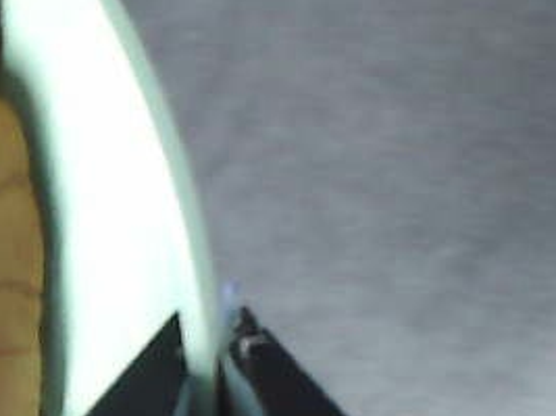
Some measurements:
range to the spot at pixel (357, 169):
31.9 centimeters
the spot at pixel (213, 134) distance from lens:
32.7 centimeters
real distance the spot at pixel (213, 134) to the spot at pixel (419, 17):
8.0 centimeters
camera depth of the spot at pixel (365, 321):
31.9 centimeters
